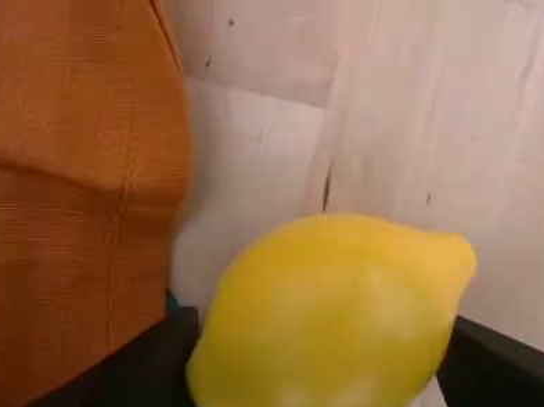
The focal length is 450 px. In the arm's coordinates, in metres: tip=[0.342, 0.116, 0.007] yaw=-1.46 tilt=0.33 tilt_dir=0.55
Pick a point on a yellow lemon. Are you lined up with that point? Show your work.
Yellow lemon: pixel (319, 355)
Going straight down, the gripper lands at: (311, 329)
Offset right in the image ≈ 0.003 m
Offset up in the image ≈ 0.003 m
Image right, in the arm's axes = (cos(yaw), sin(yaw)) = (cos(-1.46), sin(-1.46)) = (0.111, -0.994)
Image up, in the arm's axes = (-sin(yaw), cos(yaw)) = (0.994, 0.111)
Move = offset right × image right + offset up × image up = 0.003 × (0.111, -0.994) + 0.003 × (0.994, 0.111) = (0.003, -0.003) m
New position = tip + move = (0.342, 0.116) + (0.003, -0.003) = (0.345, 0.113) m
Length of the move = √(0.003² + (-0.003)²) = 0.004 m
Lined up (within 0.02 m)? 0.004 < 0.02, so yes
